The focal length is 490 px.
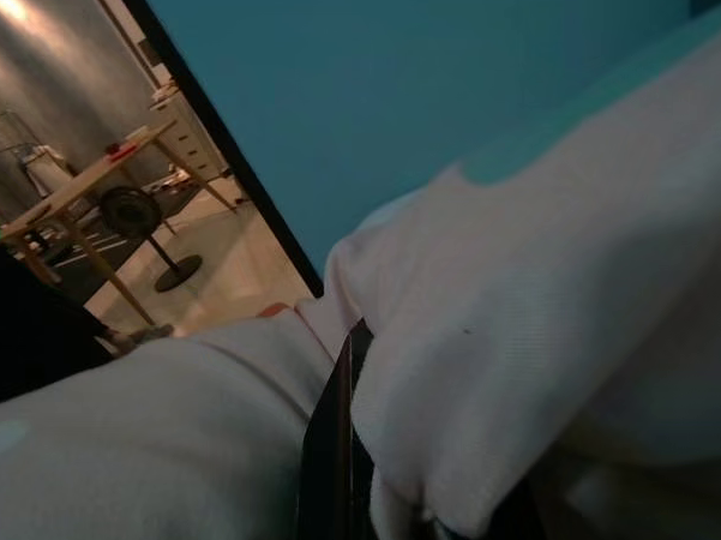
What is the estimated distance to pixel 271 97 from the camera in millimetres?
451

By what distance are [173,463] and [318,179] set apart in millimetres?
439

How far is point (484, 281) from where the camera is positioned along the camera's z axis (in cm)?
5.9

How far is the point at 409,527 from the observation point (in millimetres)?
61

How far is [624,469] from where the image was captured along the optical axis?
0.072 m

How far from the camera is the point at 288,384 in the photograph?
0.106 m

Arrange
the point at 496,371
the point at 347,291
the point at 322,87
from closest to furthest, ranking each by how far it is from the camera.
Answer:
the point at 496,371 → the point at 347,291 → the point at 322,87

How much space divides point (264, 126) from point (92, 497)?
442mm

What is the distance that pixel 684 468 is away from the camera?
6.8 cm

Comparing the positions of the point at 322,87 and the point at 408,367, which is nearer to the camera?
the point at 408,367

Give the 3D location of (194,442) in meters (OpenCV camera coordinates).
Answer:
(-0.028, 0.029, 0.080)

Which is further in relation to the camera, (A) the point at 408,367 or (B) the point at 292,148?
(B) the point at 292,148

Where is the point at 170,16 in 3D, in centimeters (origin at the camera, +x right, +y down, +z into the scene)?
(-17.3, -23.1, 43.1)

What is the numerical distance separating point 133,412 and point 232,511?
0.101 feet

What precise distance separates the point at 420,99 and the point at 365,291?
0.345 metres

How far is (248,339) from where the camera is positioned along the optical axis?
0.395 ft

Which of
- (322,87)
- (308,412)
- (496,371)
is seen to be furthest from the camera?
(322,87)

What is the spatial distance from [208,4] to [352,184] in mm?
205

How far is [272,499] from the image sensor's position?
0.076 metres

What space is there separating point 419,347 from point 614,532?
44 mm

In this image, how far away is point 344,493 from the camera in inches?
2.41

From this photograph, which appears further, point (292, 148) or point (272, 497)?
point (292, 148)

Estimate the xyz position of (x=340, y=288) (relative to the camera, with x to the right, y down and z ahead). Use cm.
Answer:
(-0.6, 0.5, 13.8)
